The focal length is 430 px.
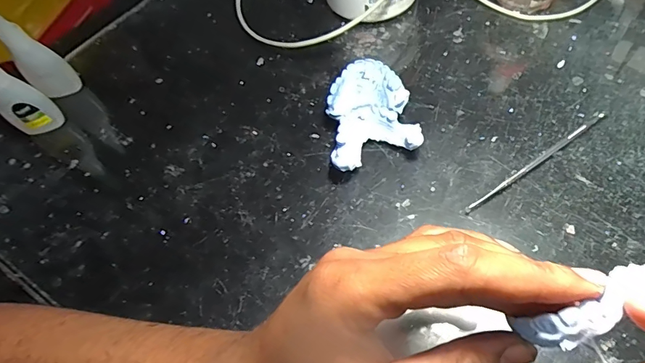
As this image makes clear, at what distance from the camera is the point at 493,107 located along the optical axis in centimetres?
33.7

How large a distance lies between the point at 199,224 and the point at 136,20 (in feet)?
0.878

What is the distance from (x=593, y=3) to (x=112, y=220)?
0.448 m

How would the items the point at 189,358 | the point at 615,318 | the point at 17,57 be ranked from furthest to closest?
the point at 17,57, the point at 189,358, the point at 615,318

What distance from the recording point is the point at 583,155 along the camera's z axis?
0.976 ft

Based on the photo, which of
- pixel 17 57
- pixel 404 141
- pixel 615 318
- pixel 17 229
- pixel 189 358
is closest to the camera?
pixel 615 318

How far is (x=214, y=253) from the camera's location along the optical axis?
30.8cm

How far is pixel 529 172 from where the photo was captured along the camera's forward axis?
0.296 m

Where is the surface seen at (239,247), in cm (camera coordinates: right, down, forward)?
(-5.6, 4.7, 30.7)

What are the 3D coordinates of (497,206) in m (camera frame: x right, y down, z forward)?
(0.125, 0.018, 0.287)

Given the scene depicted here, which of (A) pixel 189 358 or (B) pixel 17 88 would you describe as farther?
(B) pixel 17 88

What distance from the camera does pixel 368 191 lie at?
0.314 m

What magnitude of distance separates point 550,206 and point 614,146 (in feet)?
0.251

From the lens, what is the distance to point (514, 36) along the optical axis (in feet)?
1.231

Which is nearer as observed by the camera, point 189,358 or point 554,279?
point 554,279

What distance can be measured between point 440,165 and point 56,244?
0.285 metres

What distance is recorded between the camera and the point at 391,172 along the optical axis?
0.319 m

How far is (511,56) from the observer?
0.363m

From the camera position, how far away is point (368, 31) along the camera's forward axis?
1.329 ft

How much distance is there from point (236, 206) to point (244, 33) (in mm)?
183

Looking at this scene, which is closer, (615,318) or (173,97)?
(615,318)

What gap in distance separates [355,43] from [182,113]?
6.42 inches

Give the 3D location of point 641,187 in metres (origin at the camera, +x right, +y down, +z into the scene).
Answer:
(0.227, 0.004, 0.275)
